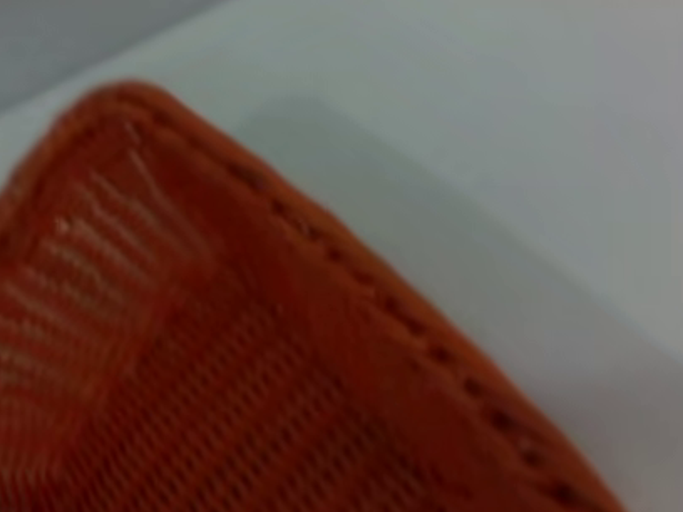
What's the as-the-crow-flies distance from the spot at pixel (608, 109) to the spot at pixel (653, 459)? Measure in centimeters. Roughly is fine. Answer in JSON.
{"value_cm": 13}
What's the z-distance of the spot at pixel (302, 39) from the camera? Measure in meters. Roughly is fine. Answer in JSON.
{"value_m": 0.47}
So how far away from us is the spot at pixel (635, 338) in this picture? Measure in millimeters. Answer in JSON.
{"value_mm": 364}
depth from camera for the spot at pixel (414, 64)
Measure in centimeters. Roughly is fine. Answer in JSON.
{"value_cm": 44}
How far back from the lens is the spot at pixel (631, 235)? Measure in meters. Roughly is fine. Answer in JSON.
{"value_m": 0.38}
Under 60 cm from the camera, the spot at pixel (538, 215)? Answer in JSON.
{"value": true}
